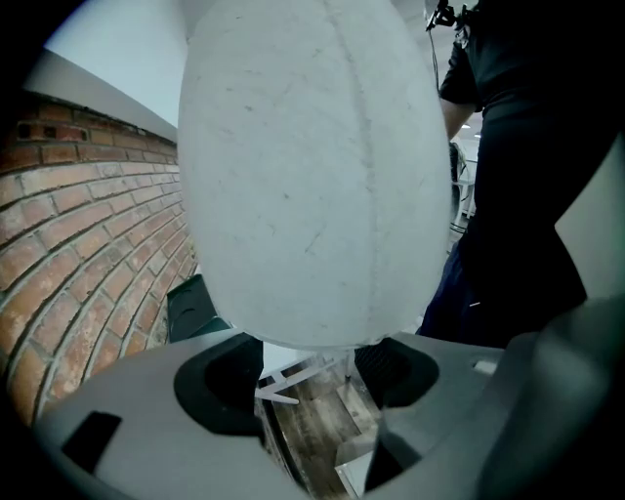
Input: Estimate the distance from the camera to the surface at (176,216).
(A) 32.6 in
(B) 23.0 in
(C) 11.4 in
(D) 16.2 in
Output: (B)
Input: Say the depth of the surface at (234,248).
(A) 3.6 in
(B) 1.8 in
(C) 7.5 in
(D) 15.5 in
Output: (B)
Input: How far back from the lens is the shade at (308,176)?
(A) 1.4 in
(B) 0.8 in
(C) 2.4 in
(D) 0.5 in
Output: (A)
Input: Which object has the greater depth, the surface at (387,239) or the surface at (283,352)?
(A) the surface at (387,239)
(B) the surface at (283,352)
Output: (B)
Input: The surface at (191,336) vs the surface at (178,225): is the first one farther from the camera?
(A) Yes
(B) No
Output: (B)
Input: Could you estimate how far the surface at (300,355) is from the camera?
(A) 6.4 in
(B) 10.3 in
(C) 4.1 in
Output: (B)
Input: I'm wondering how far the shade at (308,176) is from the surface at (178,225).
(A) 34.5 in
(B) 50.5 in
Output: (A)
